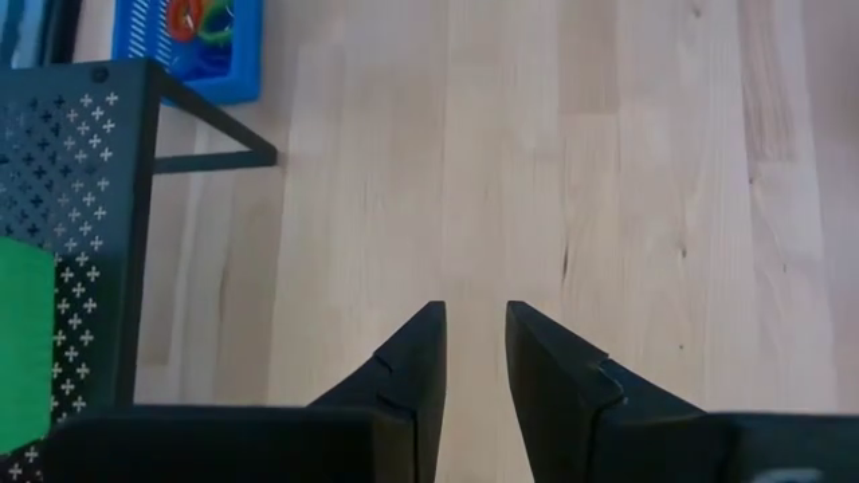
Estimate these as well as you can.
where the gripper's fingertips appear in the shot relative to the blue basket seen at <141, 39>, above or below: below
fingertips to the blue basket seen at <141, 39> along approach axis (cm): 32.2
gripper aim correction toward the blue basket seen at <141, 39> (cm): left by 27.0 / up by 9.7
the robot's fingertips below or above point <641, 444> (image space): above
